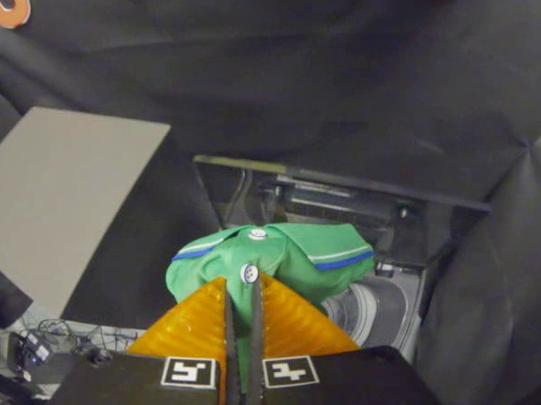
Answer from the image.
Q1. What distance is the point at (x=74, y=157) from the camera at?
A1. About 35.8 centimeters.

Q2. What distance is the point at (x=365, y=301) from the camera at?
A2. About 48.8 centimeters.

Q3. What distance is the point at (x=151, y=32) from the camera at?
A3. About 52.5 centimeters.

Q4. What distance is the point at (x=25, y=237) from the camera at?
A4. About 29.1 centimeters.

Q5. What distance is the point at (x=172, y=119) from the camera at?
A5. About 90.6 centimeters.

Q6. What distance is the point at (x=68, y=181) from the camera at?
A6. About 33.7 centimeters.

